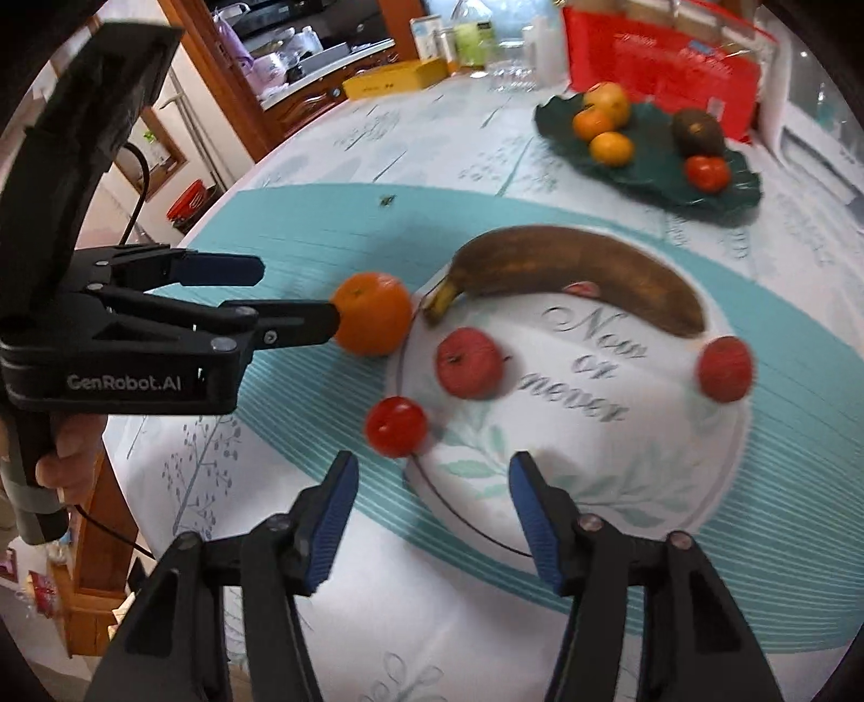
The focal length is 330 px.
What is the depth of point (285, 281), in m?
0.235
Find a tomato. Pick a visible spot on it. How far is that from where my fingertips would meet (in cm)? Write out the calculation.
Where the fingertips would meet: pixel (436, 462), depth: about 12.9 cm
Tomato: pixel (397, 427), depth: about 13.7 cm
Ahead = object depth - fingertip depth = 13.7 - 12.9 = 0.8 cm
Right of the fingertips: about -1.6 cm
Down from the fingertips: about -1.3 cm
Distance = sqrt(ahead^2 + right^2 + down^2) = sqrt(0.8^2 + (-1.6)^2 + (-1.3)^2) = 2.2 cm
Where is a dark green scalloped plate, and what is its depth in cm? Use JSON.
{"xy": [655, 171], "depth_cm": 19.9}
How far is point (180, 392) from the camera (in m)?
0.067
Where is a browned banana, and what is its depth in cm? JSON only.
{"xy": [535, 257], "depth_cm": 15.3}
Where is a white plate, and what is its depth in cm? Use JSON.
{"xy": [601, 398], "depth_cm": 14.2}
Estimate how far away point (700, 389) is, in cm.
12.9
